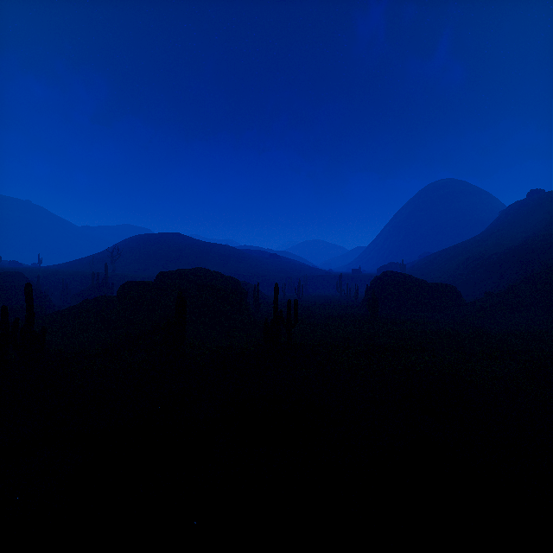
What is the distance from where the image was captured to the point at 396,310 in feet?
110

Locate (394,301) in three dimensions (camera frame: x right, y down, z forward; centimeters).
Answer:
(1464, 306, 3431)

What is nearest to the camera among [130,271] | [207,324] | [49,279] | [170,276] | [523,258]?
[207,324]

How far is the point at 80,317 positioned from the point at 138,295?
4.60 metres

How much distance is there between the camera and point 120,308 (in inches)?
883

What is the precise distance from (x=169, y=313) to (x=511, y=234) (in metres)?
71.2

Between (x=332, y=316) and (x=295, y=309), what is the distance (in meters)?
14.4

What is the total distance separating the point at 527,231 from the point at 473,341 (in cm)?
5692

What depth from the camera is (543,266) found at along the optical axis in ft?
108

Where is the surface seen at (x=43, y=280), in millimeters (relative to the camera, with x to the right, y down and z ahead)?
(-42925, 717, 50969)

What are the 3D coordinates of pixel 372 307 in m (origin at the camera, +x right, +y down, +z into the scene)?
(9.32, 2.97, 26.73)

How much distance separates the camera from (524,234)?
56406mm

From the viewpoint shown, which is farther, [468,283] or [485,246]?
[485,246]

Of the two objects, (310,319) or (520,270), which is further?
(520,270)

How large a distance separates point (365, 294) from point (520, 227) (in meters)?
49.6

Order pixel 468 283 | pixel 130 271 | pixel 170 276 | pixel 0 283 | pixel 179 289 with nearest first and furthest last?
pixel 179 289 < pixel 170 276 < pixel 0 283 < pixel 468 283 < pixel 130 271

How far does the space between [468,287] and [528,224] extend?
29362mm

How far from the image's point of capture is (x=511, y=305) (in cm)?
2727

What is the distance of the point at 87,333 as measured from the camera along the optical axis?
19.3 m

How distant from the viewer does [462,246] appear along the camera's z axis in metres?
69.6

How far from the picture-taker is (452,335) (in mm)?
20016

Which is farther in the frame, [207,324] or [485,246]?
[485,246]

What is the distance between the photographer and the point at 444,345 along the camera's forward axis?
56.8ft
